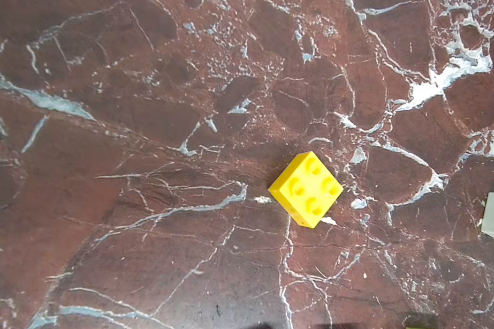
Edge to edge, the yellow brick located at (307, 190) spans 34 millimeters.
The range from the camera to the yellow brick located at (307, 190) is 189 millimeters.
